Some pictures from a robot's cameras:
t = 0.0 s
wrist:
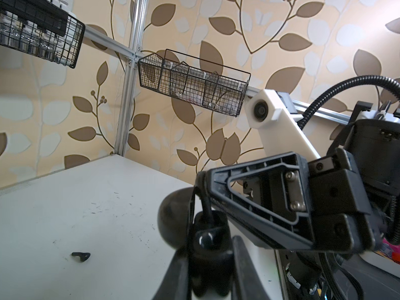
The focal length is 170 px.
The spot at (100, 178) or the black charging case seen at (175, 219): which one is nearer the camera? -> black charging case seen at (175, 219)
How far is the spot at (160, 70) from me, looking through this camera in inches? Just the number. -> 25.9
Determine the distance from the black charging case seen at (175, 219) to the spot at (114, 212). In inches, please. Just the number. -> 17.9
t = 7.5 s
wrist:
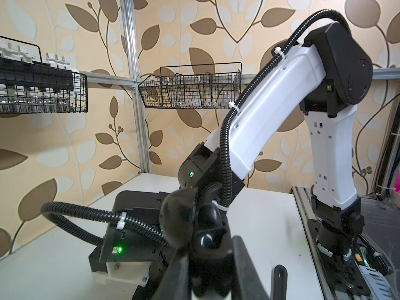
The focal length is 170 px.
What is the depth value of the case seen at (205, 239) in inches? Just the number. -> 3.1
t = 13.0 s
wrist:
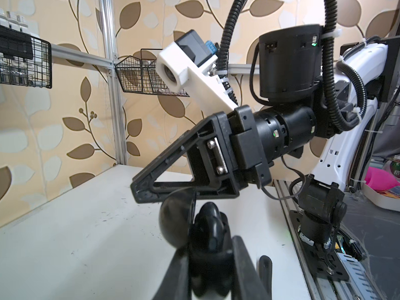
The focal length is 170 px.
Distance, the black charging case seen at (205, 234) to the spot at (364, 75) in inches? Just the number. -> 15.3
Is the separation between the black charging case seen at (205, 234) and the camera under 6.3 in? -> Yes
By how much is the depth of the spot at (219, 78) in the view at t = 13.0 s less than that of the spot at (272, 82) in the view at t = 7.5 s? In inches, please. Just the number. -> 1.6
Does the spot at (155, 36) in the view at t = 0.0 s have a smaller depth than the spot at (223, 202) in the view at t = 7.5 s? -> No
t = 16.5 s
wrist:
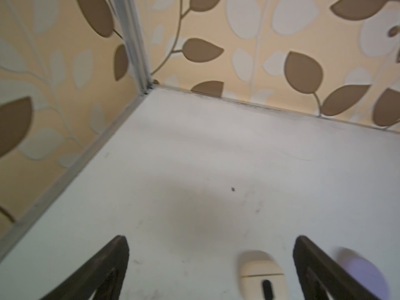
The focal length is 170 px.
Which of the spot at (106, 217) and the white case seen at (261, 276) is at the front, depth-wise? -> white case seen at (261, 276)
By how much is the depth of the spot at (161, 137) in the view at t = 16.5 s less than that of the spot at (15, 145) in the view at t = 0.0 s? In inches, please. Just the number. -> 4.1
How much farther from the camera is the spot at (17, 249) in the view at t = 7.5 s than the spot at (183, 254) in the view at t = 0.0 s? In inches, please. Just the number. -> 15.9
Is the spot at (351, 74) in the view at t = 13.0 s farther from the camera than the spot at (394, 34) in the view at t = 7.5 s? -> No
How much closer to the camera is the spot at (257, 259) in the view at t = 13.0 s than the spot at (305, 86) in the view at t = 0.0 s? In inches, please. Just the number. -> 9.1
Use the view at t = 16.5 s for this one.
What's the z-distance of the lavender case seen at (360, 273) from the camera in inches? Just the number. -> 7.6
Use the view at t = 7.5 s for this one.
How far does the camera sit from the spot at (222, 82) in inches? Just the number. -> 25.5
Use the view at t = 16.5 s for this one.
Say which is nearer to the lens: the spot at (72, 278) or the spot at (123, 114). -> spot at (72, 278)
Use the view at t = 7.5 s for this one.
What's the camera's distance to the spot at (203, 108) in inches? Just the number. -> 24.2
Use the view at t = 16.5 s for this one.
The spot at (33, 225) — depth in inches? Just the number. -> 10.3
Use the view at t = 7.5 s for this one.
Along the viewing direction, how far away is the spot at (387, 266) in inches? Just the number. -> 13.5
